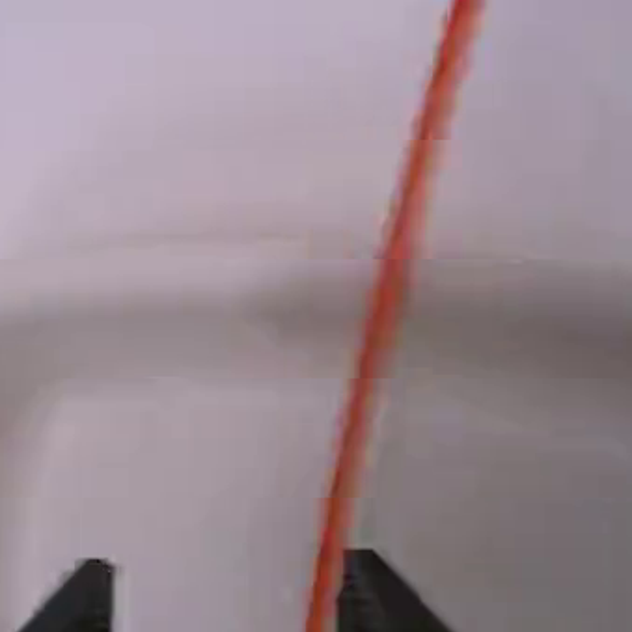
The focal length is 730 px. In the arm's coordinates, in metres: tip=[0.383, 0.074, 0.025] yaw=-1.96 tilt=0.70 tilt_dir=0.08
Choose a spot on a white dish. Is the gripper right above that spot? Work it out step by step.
White dish: pixel (593, 481)
Going straight down, the gripper lands at: (334, 539)
Gap right in the picture ≈ 0.048 m
Gap up in the picture ≈ 0.011 m
Picture right, in the arm's axes = (cos(yaw), sin(yaw)) = (cos(-1.96), sin(-1.96)) = (-0.379, -0.925)
Picture up, in the arm's axes = (-sin(yaw), cos(yaw)) = (0.925, -0.379)
Move = gap right × picture right + gap up × picture up = 0.048 × (-0.379, -0.925) + 0.011 × (0.925, -0.379) = (-0.008, -0.049) m
Target = tip + move = (0.383, 0.074) + (-0.008, -0.049) = (0.375, 0.025) m
Length of the move = √((-0.008)² + (-0.049)²) = 0.050 m
Lined up (within 0.02 m)? 0.050 ≥ 0.02, so no
